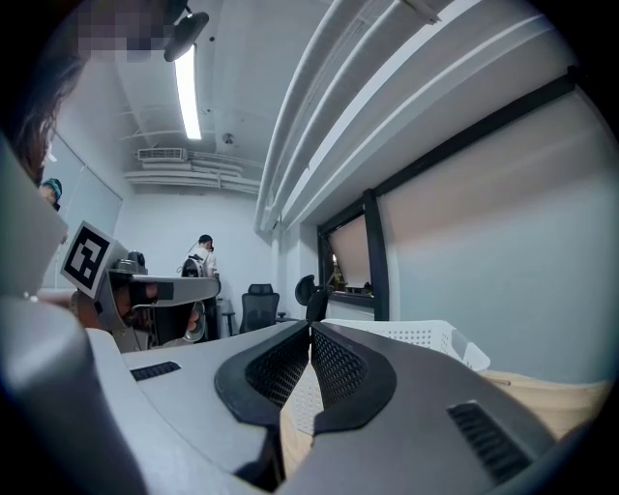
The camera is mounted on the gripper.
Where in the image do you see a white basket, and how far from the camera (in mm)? 416,338, 313 millimetres
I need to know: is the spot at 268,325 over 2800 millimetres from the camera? No.
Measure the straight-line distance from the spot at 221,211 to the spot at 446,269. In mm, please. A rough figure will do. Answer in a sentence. distance from the spot at 221,211 to the spot at 446,269 is roughly 3200 millimetres
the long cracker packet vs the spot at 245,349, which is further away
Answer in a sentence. I don't see the long cracker packet anywhere in the frame.
